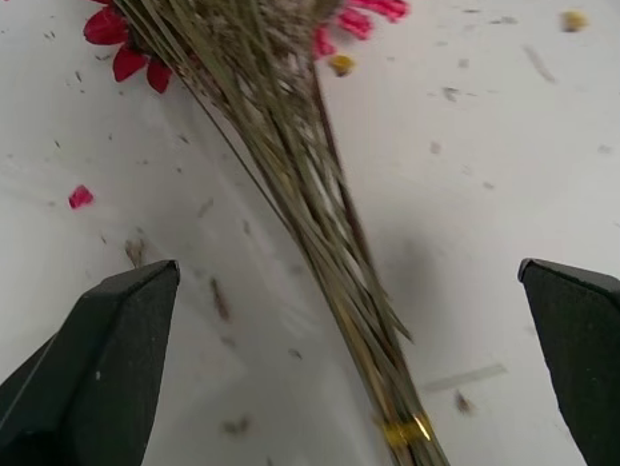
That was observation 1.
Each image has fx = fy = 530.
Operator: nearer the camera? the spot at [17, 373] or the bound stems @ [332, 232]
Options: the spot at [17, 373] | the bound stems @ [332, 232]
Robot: the spot at [17, 373]
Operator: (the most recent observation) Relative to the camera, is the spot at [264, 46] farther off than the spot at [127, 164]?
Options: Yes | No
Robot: No
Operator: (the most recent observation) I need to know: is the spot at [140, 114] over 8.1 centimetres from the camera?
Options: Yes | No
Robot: Yes
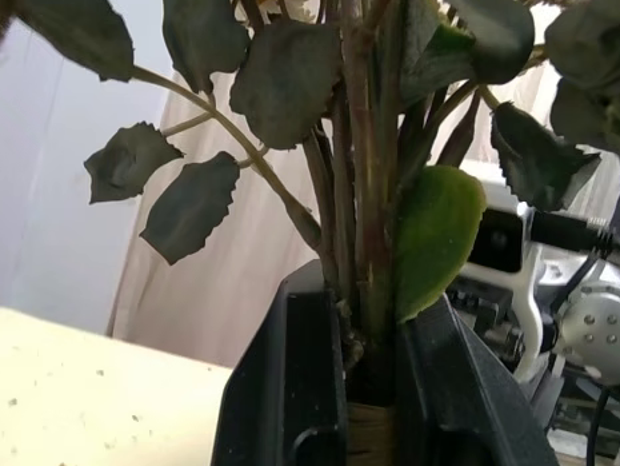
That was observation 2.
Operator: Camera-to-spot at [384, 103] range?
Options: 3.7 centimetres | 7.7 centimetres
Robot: 7.7 centimetres
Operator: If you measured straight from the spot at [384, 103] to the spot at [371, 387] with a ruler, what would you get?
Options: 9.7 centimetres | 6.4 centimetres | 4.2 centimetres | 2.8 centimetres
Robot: 4.2 centimetres
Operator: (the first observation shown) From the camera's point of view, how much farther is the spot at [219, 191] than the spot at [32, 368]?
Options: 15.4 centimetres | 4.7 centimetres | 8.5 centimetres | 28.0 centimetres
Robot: 8.5 centimetres
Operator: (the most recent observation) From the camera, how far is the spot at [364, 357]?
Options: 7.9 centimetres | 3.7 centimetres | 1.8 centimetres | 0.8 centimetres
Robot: 7.9 centimetres
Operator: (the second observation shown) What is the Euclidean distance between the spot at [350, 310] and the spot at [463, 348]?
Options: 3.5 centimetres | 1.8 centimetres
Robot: 1.8 centimetres
